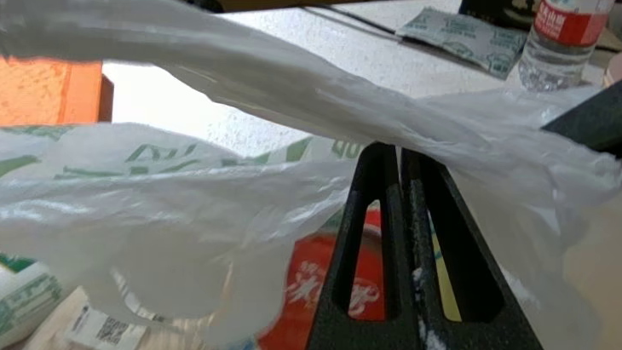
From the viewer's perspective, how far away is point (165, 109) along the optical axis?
53.1 centimetres

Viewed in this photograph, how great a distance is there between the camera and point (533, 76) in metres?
0.570

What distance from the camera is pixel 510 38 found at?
2.068 feet

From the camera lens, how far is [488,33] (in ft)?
2.088

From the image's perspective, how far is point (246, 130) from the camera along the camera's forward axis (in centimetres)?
50.6

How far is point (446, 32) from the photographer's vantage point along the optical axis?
633mm

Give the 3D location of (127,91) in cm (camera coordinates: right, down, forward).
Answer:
(-17.8, -8.1, 54.8)

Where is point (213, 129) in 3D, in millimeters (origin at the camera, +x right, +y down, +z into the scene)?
(-88, -41, 508)

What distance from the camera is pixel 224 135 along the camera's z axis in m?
0.502

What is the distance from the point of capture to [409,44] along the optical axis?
63.1cm
